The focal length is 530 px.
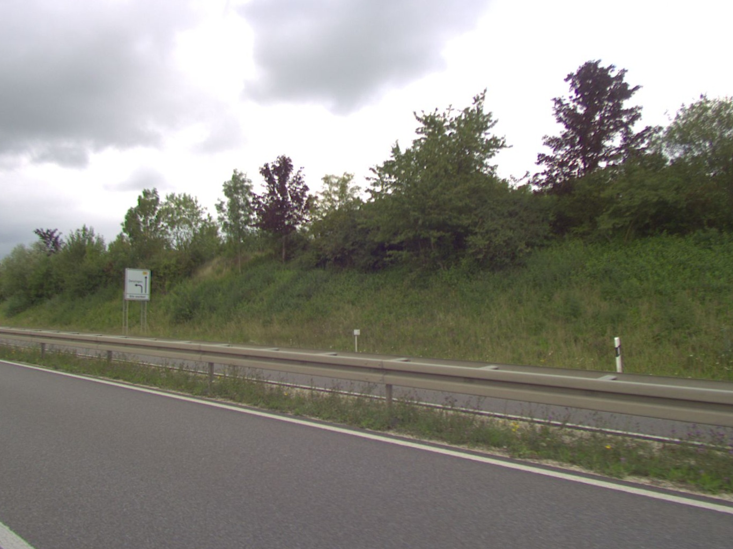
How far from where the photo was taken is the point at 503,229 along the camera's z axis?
25413 mm

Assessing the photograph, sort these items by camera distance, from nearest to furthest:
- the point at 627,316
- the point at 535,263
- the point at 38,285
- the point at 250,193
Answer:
the point at 627,316, the point at 535,263, the point at 250,193, the point at 38,285

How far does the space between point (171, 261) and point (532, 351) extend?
32.5m

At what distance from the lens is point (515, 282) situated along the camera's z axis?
23.8m

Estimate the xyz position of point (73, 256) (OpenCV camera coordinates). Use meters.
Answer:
(-29.40, -1.79, 51.82)

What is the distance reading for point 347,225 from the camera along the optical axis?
3074cm

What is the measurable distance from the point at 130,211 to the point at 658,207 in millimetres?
39745

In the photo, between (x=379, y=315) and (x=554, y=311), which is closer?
(x=554, y=311)

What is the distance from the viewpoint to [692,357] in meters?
16.4

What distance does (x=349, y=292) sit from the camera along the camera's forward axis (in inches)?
1162

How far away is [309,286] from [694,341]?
20.7 m

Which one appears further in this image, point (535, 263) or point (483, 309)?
point (535, 263)

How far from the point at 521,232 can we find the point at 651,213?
17.1 ft

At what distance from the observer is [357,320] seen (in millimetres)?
26258

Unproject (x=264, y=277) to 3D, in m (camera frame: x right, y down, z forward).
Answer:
(-7.00, 0.19, 36.13)

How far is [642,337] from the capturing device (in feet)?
58.9

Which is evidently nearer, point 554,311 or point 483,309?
point 554,311

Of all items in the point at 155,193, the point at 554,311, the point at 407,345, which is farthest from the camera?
the point at 155,193

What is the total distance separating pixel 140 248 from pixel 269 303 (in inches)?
718

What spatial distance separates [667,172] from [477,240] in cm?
792

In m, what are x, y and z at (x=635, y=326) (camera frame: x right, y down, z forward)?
(9.04, 1.71, 18.70)

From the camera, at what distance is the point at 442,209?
83.0 feet

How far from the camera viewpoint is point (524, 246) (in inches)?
979
